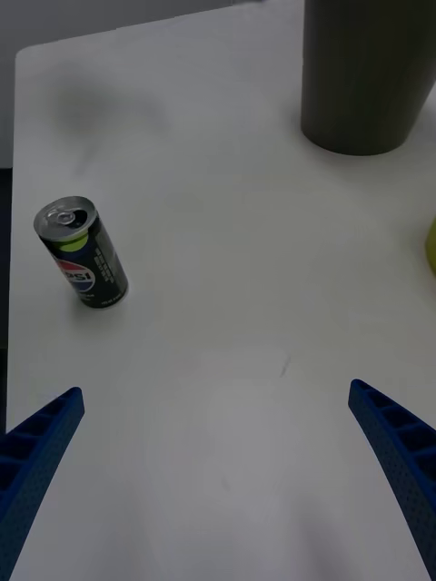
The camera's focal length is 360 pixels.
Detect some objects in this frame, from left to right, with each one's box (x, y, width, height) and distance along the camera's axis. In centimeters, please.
- black pepsi can: [34, 196, 94, 113], 28.4 cm
- yellow-green round object: [56, 232, 32, 20], 28.7 cm

